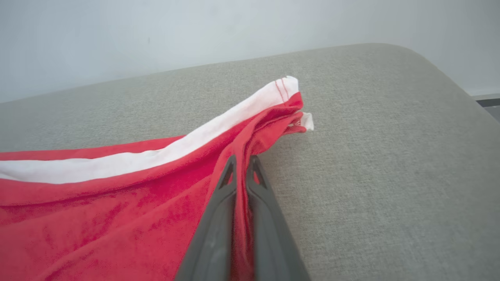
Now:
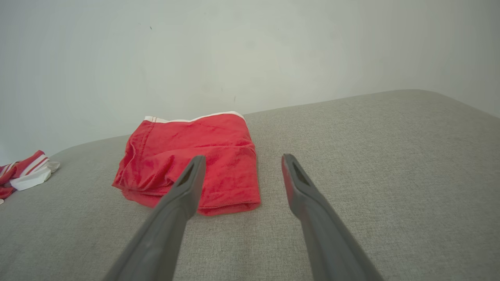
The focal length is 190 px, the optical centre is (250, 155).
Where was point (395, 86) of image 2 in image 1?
[372, 30]
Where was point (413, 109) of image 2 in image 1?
[387, 97]
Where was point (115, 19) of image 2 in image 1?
out of view
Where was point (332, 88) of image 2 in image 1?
[288, 32]
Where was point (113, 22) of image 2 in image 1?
out of view
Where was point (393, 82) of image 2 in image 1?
[371, 24]
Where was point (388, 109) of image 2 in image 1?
[351, 94]
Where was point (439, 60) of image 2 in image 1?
out of view
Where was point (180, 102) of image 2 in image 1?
[74, 59]
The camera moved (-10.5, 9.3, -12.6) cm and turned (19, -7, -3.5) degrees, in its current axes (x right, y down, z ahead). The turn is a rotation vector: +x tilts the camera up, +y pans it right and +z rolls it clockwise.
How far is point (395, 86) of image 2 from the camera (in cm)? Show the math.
In image 1: (372, 30)
Lens distortion: small
Without the rotation = (372, 30) rotated by (-19, 7, 3.5) degrees = (392, 107)
Parallax in y = 107 - 86 = 21 px
Pixels from centre = 107 - 155 = -48 px
Depth = (focal length * move down - pixels from centre * move ahead) / parallax = (190 * 9.3 - (-48) * (-12.6)) / 21 = (1767 - 604.8) / 21 = 1162.2 / 21 = 55.3 cm
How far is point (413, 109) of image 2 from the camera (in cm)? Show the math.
In image 1: (387, 97)
Lens distortion: small
Without the rotation = (387, 97) rotated by (-19, 7, 3.5) degrees = (421, 169)
Parallax in y = 169 - 109 = 60 px
Pixels from centre = 169 - 155 = 14 px
Depth = (focal length * move down - pixels from centre * move ahead) / parallax = (190 * 9.3 - 14 * (-12.6)) / 60 = (1767 - (-176.4)) / 60 = 1943.4 / 60 = 32.4 cm
